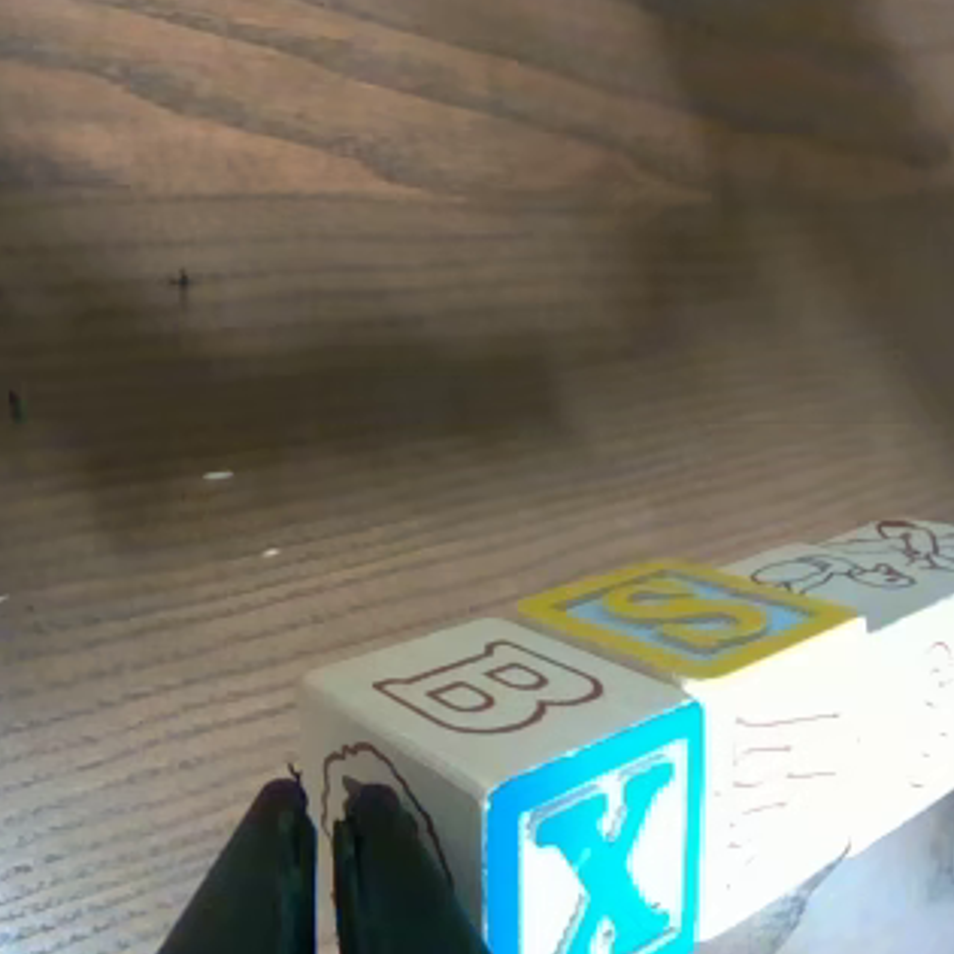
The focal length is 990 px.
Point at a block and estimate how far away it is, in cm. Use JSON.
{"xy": [528, 743], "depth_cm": 8.8}
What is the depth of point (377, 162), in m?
0.204
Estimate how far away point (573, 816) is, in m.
0.087
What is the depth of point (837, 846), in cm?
11.6
